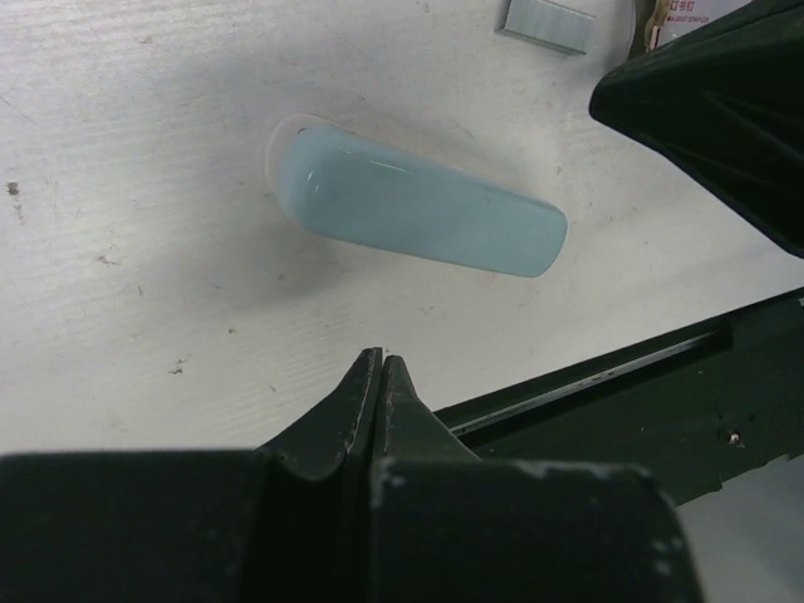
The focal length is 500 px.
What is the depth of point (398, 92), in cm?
17.3
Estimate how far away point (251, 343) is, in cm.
19.9
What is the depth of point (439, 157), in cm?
18.8
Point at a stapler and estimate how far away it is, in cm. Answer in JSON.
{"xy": [421, 214], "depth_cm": 14.5}
